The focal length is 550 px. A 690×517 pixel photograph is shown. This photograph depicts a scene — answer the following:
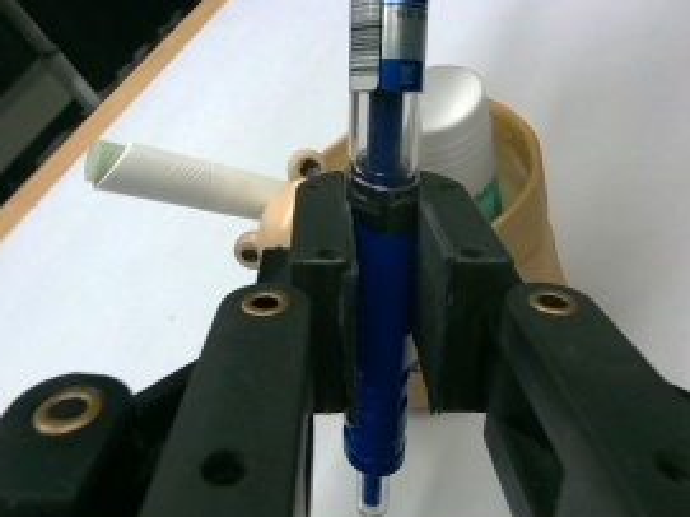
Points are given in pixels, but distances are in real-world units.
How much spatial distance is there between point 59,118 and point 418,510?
2.274 meters

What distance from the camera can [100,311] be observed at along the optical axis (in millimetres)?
310

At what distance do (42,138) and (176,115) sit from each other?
1.921 m

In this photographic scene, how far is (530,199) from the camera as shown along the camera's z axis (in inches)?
5.67

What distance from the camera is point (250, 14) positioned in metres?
0.503

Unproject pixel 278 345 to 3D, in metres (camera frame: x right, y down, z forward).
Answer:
(-0.008, 0.010, 0.066)

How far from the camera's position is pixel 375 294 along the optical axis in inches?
3.84

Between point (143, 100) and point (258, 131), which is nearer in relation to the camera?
point (258, 131)

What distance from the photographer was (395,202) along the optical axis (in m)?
0.094

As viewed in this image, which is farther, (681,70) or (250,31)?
(250,31)

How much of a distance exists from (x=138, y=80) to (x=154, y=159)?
1.602 feet

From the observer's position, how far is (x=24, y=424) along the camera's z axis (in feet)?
0.179

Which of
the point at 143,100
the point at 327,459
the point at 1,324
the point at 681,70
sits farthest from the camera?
the point at 143,100

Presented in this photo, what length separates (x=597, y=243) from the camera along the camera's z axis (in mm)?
213

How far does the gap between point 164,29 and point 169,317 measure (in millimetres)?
2551

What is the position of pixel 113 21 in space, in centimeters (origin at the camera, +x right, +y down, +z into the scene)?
(-98.1, -100.2, 228.7)

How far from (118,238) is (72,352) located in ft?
0.273

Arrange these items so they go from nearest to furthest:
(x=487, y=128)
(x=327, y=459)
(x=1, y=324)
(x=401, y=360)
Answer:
1. (x=401, y=360)
2. (x=487, y=128)
3. (x=327, y=459)
4. (x=1, y=324)

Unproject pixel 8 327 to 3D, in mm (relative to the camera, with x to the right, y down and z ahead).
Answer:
(-207, 42, 336)

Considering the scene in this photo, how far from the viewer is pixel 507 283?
0.081 m

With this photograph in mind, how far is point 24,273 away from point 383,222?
0.355 m

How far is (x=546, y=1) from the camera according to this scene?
1.077 feet

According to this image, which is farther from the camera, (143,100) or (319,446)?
(143,100)
